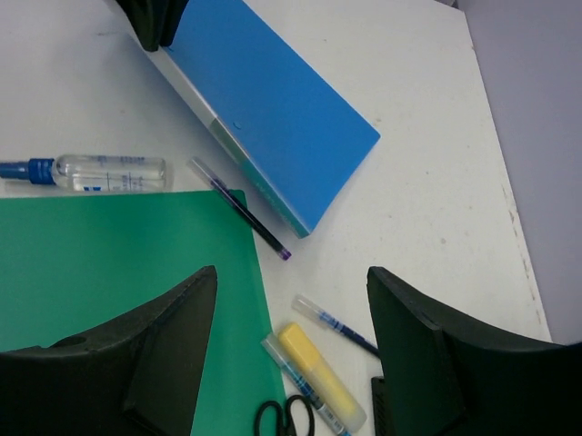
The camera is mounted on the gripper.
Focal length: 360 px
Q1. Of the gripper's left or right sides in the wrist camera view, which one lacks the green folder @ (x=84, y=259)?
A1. right

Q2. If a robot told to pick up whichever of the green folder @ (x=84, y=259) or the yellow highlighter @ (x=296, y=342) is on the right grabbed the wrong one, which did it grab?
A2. the green folder

